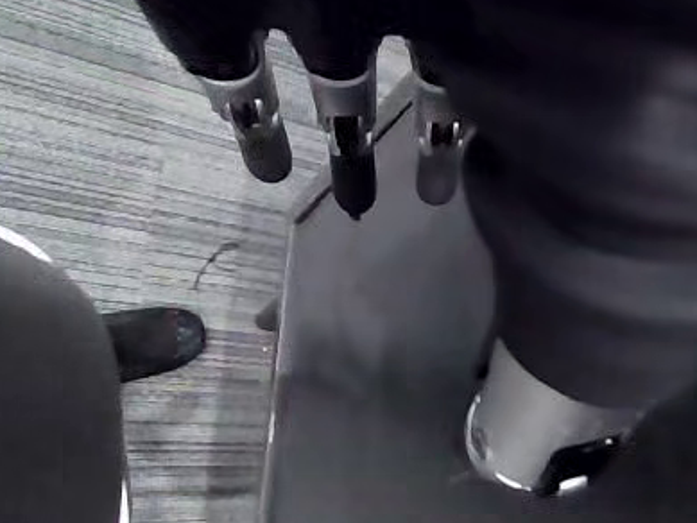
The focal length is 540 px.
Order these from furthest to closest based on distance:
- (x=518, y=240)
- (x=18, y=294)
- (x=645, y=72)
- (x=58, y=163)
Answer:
(x=58, y=163) > (x=18, y=294) > (x=518, y=240) > (x=645, y=72)

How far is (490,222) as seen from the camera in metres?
0.08

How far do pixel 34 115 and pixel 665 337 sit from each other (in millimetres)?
635

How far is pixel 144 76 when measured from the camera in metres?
0.62

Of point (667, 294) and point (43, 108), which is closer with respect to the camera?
point (667, 294)

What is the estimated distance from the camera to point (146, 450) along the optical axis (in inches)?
21.89

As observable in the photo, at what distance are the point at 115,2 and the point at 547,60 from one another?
2.199ft

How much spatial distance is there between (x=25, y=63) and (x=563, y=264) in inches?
25.51

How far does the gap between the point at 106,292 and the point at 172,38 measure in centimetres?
50.1

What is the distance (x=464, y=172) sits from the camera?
0.295 feet

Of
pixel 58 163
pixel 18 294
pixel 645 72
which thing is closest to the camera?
pixel 645 72

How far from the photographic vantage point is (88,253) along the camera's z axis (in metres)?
0.57

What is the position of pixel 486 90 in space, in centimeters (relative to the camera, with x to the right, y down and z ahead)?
(1.8, -2.3, 7.1)

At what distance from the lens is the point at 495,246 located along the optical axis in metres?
0.08

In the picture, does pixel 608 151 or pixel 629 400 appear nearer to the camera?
pixel 608 151

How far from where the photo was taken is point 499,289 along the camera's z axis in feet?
0.29

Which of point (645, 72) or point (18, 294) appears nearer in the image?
point (645, 72)

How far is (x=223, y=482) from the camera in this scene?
57.4 cm

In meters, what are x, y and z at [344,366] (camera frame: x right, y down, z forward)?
(-0.001, 0.059, 0.304)

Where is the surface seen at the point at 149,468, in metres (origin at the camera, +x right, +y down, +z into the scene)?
(-0.190, 0.202, 0.554)

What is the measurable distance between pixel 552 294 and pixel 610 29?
0.04 metres

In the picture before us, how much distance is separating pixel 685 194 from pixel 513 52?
26 mm

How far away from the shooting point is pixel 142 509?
0.55 meters
